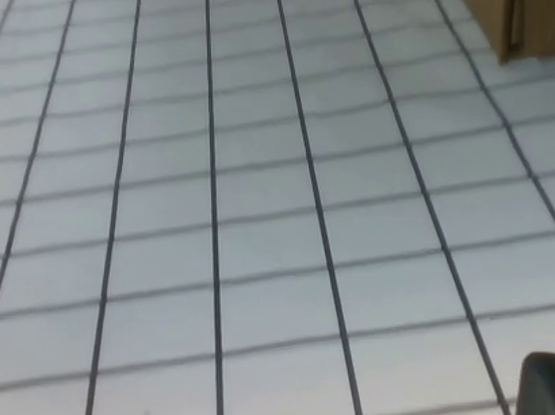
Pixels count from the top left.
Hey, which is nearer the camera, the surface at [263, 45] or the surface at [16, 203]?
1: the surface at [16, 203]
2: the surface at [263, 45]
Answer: 1
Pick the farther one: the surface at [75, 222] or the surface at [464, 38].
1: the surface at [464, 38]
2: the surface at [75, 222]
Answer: 1
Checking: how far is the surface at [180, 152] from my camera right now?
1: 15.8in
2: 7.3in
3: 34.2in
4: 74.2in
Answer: 1
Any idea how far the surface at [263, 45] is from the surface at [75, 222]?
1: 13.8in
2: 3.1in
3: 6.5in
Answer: 3
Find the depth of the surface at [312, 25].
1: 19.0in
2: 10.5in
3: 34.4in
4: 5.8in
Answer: 1
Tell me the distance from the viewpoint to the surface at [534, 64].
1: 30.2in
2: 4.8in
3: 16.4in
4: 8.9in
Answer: 3
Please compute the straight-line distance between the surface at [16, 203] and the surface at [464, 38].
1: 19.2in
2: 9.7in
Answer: 2
